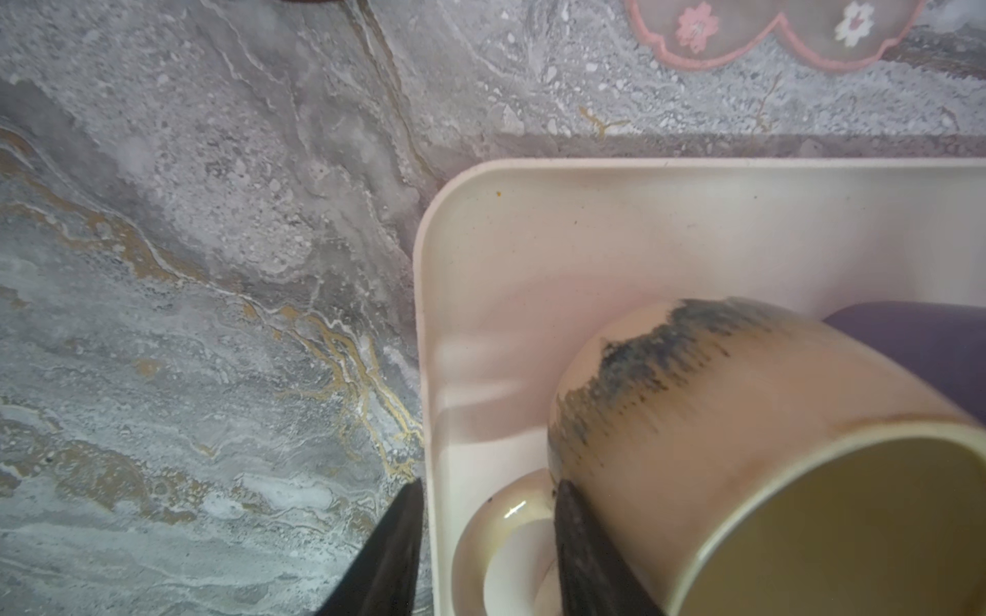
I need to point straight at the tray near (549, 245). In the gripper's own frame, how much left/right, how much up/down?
right by 2.6 cm, then up by 4.5 cm
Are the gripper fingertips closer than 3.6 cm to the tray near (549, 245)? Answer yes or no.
no
